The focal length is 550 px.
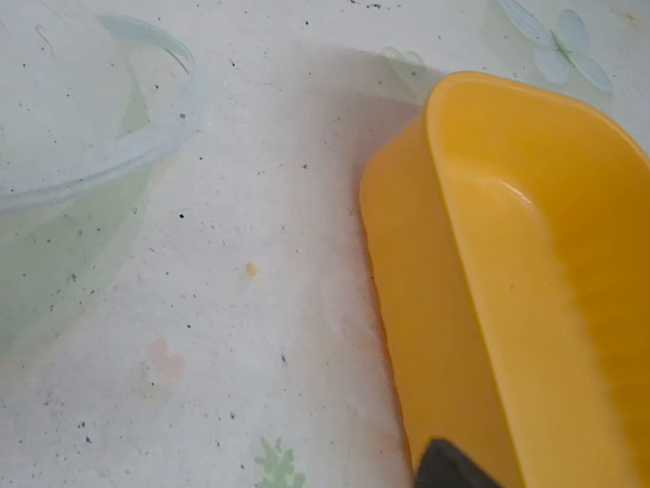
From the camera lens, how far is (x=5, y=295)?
0.628ft

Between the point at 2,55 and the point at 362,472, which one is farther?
the point at 362,472

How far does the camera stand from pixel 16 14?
0.229 meters

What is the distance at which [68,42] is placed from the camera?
243 mm

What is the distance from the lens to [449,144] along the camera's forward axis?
34.7 centimetres

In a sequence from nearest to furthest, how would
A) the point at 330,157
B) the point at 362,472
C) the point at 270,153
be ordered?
the point at 362,472
the point at 270,153
the point at 330,157

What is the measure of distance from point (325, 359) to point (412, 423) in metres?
0.042

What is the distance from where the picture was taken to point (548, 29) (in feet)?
1.711

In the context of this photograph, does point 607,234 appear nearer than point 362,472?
No

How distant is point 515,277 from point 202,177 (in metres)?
0.196

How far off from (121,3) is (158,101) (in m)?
0.060

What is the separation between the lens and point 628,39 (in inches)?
23.41

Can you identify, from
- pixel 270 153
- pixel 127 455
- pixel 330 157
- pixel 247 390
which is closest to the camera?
pixel 127 455

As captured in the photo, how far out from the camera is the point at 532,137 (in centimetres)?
35.6

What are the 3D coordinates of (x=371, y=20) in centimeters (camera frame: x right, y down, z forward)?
(3.0, -14.4, 39.1)

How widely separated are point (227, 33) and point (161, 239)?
133mm

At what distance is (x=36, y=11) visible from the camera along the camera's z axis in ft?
0.776

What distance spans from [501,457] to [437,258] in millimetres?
70

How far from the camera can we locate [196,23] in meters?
0.297

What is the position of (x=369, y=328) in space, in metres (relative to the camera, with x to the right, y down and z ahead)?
(0.017, 0.037, 0.293)

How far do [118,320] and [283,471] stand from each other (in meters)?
0.088

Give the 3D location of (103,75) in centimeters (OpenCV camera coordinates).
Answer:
(-10.8, -7.8, 24.9)
